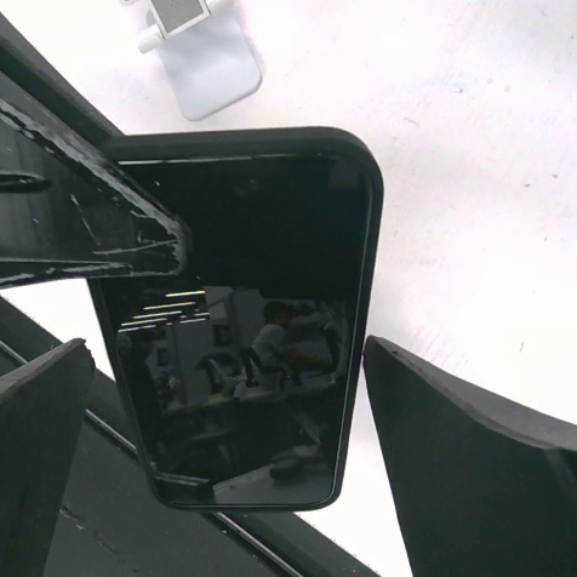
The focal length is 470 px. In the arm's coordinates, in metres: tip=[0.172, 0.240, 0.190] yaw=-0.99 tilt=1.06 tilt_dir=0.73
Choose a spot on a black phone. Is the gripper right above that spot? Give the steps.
Black phone: pixel (258, 327)
Spot straight below the gripper: (227, 348)
Gap right in the picture ≈ 0.013 m
Gap up in the picture ≈ 0.005 m
Picture right, in the arm's axes = (cos(yaw), sin(yaw)) = (cos(-0.99), sin(-0.99)) = (0.549, -0.836)
Picture up, in the arm's axes = (-sin(yaw), cos(yaw)) = (0.836, 0.549)
Move = gap right × picture right + gap up × picture up = 0.013 × (0.549, -0.836) + 0.005 × (0.836, 0.549) = (0.011, -0.008) m
New position = tip + move = (0.172, 0.240) + (0.011, -0.008) = (0.183, 0.232) m
Distance to move = √(0.011² + (-0.008)²) = 0.014 m
Lined up (within 0.02 m)? 0.014 < 0.02, so yes
